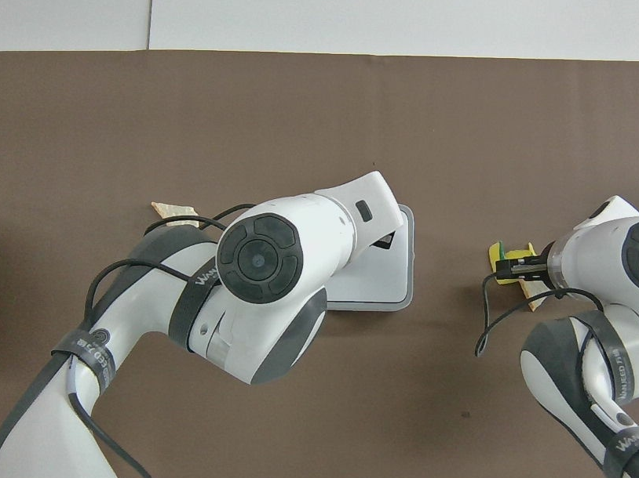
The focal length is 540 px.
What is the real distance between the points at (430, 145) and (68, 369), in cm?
66.4
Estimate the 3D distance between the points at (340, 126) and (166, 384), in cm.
50.8
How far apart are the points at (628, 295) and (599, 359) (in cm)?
6.6
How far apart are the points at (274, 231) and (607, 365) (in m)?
0.336
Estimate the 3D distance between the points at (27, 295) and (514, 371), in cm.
78.6
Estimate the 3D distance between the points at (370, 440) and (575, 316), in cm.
42.8
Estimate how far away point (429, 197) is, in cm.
89.6
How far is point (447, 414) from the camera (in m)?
0.850
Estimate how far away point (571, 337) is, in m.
0.525
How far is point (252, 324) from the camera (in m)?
0.450
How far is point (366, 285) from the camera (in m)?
0.755
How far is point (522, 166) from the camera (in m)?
0.904
